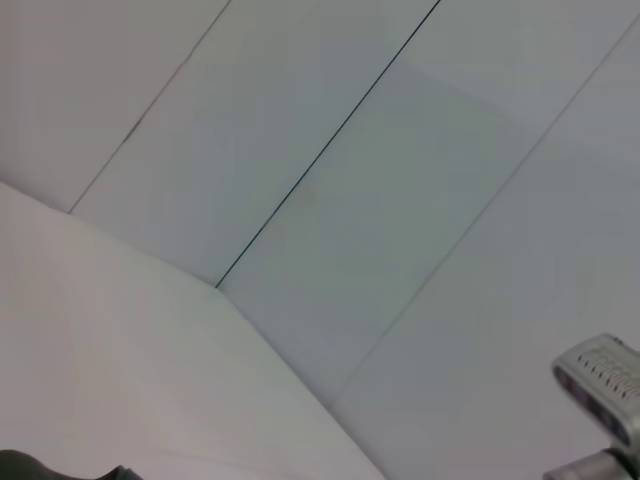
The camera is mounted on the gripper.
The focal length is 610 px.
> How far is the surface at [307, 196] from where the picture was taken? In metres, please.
1.207 metres
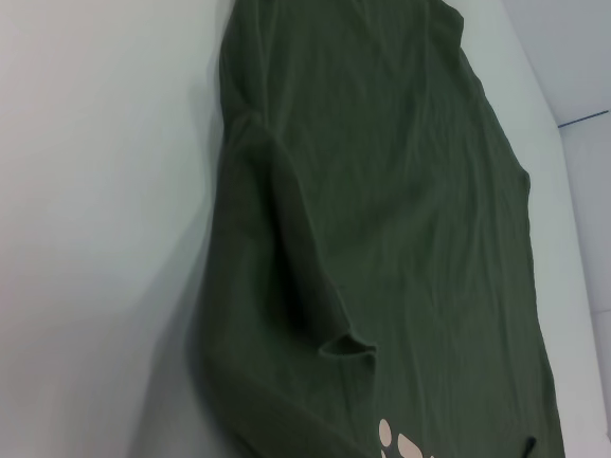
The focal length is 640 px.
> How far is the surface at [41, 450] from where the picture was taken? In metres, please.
0.167 metres
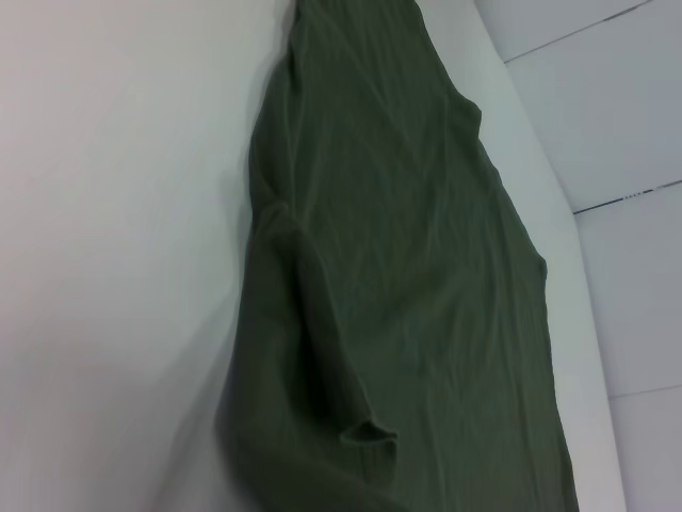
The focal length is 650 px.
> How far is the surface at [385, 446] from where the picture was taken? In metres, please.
0.310 metres
